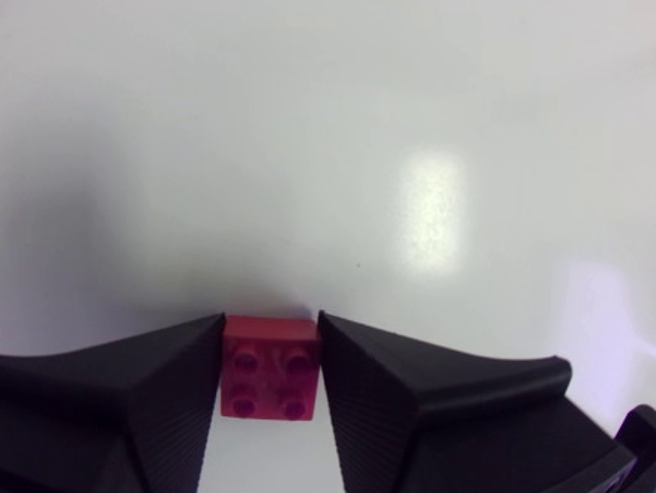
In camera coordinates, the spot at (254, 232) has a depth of 114 mm.
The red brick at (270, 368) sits 97 mm from the camera.
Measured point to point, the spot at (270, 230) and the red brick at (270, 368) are 46 mm apart.
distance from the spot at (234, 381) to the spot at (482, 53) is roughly 162 mm
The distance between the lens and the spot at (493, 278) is 135 mm.
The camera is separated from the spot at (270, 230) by 115 mm.
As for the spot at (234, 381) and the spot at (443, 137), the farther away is the spot at (443, 137).
